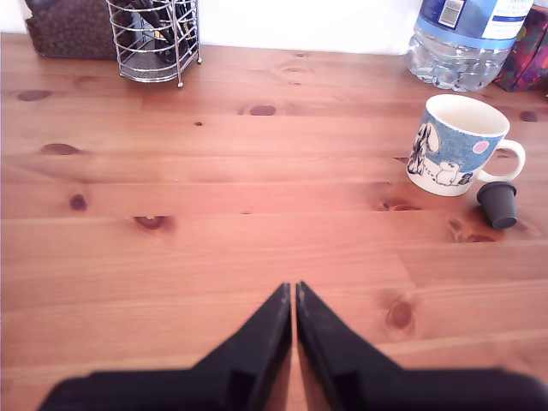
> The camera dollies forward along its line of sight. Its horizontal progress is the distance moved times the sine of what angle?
47°
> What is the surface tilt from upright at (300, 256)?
90°
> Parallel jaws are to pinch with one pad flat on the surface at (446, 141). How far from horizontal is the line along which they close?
2°
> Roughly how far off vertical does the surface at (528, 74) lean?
2°
